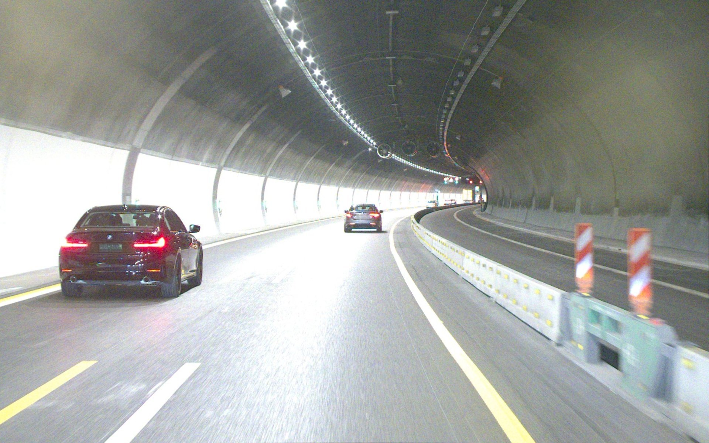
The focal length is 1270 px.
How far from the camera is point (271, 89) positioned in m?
53.1

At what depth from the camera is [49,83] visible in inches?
1016

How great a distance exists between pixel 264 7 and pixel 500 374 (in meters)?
26.4

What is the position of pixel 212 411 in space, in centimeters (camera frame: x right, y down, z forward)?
(-102, 141, 927)

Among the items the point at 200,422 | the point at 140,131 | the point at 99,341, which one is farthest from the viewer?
the point at 140,131

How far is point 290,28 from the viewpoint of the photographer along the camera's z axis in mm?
40893

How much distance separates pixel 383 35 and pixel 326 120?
95.1ft

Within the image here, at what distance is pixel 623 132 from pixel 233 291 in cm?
2793

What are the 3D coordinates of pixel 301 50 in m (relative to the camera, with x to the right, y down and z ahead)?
(-1.88, -6.14, 47.07)

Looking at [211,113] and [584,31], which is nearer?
[584,31]

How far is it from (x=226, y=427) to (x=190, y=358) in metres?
3.78

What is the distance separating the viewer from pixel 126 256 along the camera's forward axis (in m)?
17.9

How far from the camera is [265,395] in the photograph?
999 cm

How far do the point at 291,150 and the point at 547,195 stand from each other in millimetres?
15979

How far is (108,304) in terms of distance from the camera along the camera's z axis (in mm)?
18289

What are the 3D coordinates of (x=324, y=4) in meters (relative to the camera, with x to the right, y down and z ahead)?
(-0.88, -6.65, 39.94)

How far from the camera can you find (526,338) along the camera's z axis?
46.7 feet

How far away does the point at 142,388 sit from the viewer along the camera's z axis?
34.1 feet

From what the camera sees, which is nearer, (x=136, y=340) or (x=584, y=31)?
(x=136, y=340)

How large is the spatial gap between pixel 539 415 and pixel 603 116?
39.5 metres

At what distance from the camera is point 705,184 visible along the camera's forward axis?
3665 cm

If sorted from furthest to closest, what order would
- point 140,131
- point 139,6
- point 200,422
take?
point 140,131 → point 139,6 → point 200,422
